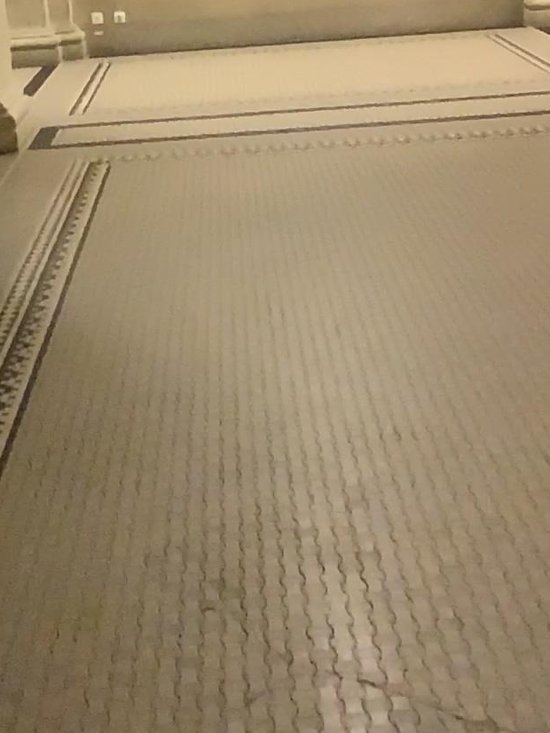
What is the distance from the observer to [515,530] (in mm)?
3026

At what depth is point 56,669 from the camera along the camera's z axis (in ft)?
8.55

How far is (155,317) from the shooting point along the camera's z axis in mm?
4448

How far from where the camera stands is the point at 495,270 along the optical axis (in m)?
4.73

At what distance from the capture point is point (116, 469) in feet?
11.2

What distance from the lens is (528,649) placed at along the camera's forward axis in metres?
2.60

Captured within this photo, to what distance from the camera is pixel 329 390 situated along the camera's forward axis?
3837mm

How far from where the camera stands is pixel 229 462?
3.42 m

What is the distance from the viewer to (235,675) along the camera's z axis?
2568mm
